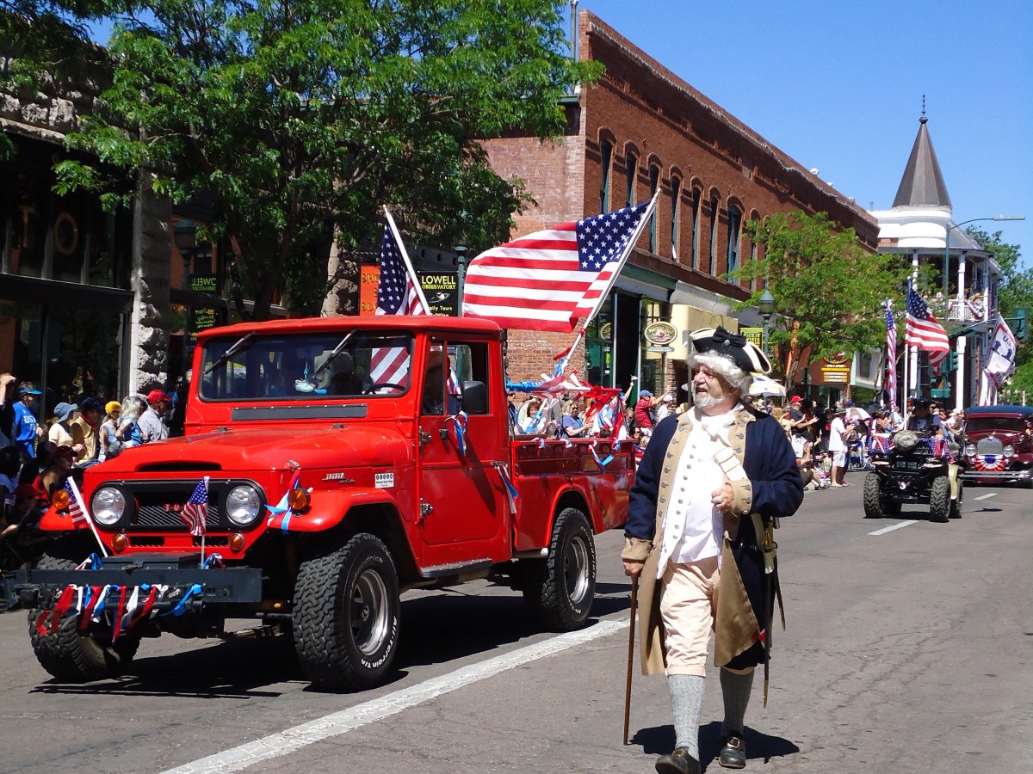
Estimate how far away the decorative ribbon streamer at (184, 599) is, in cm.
719.5
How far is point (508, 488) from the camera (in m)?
9.38
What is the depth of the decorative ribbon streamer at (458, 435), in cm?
901.6
